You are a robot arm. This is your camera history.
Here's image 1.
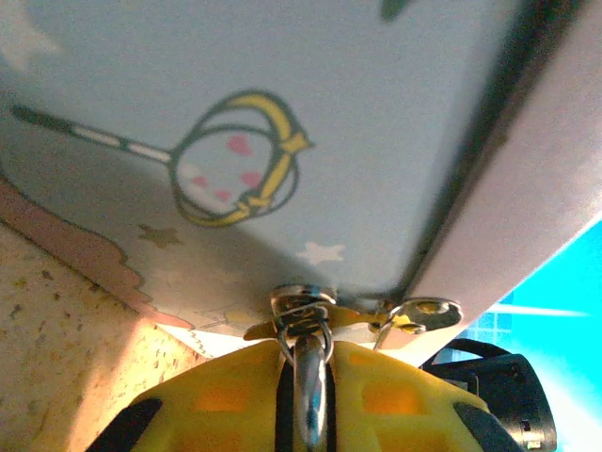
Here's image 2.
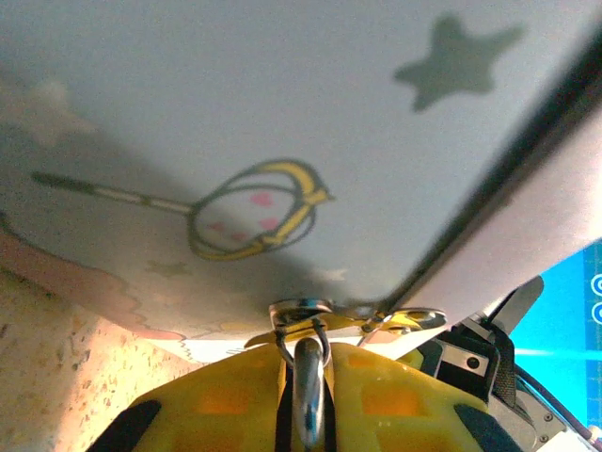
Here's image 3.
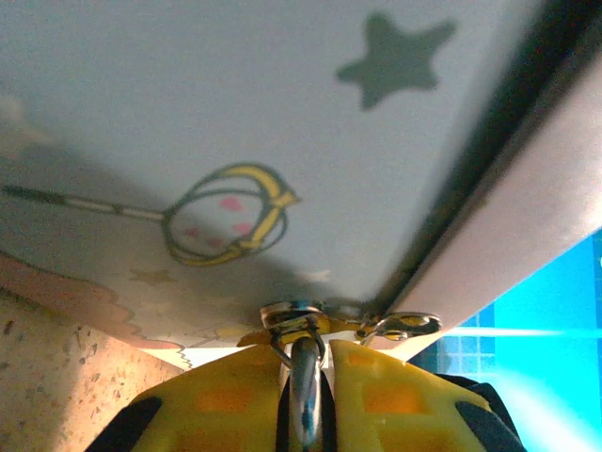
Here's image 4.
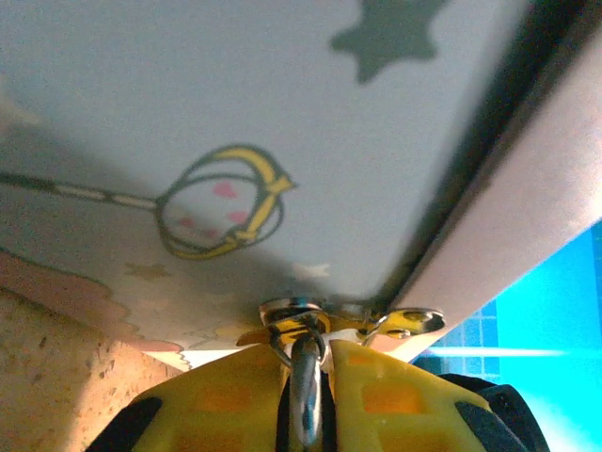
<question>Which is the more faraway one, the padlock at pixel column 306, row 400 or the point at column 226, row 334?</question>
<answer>I'd go with the point at column 226, row 334.</answer>
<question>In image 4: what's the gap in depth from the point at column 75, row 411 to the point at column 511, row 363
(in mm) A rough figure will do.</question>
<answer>Something like 624 mm.</answer>
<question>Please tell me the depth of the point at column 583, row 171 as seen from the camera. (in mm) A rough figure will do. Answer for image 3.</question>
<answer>37 mm or so.</answer>
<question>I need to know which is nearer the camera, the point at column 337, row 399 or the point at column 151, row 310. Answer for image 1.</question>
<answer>The point at column 337, row 399, by the look of it.</answer>
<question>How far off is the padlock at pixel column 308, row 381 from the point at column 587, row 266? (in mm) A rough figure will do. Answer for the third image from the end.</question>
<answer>869 mm</answer>
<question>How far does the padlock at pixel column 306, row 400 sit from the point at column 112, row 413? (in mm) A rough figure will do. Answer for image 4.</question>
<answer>That's roughly 54 mm.</answer>
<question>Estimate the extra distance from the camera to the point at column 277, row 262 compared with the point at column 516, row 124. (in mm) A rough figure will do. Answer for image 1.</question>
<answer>It's 26 mm farther away.</answer>
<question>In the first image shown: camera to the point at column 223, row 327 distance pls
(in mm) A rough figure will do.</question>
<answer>It's about 102 mm away.</answer>
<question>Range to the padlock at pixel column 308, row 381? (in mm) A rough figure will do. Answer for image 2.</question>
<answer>About 66 mm.</answer>
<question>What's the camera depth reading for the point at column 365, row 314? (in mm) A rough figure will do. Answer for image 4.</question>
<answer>Roughly 79 mm.</answer>
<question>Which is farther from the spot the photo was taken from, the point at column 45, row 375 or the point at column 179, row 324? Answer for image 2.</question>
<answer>It's the point at column 179, row 324.</answer>
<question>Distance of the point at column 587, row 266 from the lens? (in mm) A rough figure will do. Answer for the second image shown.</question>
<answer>721 mm or so.</answer>
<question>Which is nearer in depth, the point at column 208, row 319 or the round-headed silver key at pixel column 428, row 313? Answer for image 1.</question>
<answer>The round-headed silver key at pixel column 428, row 313 is nearer the lens.</answer>
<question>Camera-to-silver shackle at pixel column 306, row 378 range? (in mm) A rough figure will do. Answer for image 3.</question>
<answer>I'd estimate 65 mm.</answer>
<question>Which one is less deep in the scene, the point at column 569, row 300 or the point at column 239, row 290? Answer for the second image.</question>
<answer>The point at column 239, row 290, by the look of it.</answer>
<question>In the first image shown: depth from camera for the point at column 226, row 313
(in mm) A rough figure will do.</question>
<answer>That's 90 mm.</answer>
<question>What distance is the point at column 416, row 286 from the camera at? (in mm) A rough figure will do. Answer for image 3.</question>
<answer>It's about 63 mm away.</answer>
